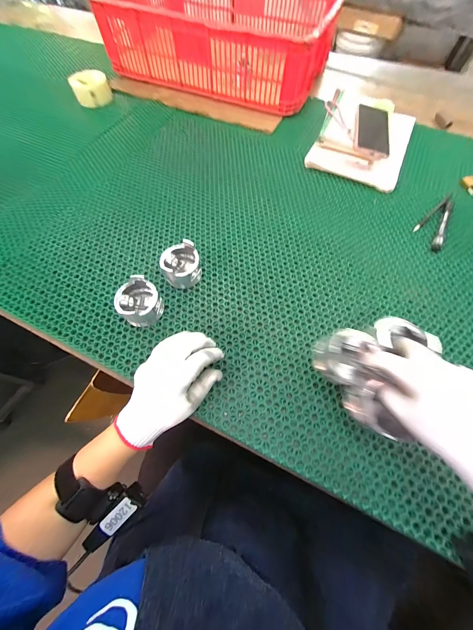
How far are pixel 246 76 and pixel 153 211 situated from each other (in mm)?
460

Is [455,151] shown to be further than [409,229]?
Yes

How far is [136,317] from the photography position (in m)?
0.35

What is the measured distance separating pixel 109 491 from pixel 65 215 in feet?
1.65

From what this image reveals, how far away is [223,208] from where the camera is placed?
493 millimetres

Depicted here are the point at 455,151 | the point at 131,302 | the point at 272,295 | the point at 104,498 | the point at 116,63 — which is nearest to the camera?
the point at 104,498

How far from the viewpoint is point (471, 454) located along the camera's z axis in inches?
7.60

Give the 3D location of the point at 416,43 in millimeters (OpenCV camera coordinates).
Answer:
(1195, -1805, 1526)

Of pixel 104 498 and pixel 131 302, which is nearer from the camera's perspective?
pixel 104 498

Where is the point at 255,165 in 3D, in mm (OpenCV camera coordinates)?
(45, -358, 550)

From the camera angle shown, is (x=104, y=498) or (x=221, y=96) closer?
(x=104, y=498)

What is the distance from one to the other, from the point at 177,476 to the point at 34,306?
1.261 ft

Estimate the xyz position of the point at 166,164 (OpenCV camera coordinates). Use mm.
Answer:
(-168, -363, 555)

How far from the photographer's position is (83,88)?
614 millimetres

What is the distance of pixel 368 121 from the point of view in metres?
0.53

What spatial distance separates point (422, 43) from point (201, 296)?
2.45 meters

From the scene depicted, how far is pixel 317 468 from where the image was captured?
0.29 meters

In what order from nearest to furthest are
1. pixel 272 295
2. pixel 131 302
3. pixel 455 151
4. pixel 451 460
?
pixel 451 460
pixel 131 302
pixel 272 295
pixel 455 151

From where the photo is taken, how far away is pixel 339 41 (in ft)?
4.82

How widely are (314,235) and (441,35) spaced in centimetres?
220.7

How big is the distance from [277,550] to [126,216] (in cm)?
62.5

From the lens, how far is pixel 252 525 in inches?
13.72

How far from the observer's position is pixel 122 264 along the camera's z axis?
0.42 metres
